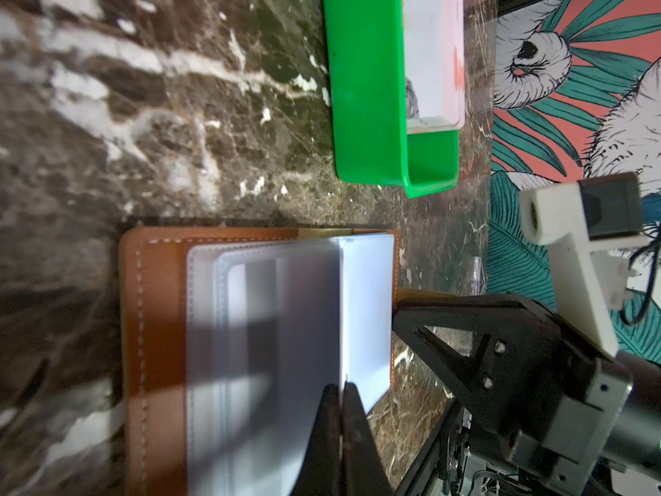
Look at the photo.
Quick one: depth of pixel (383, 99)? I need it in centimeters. 10.9 cm.
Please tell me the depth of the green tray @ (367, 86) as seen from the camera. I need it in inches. 4.5 in.
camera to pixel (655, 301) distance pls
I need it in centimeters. 48.2 cm.
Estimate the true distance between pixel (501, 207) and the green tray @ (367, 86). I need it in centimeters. 64.1 cm.
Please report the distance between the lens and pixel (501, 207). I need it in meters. 0.628 m.
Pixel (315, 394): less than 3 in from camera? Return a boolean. False
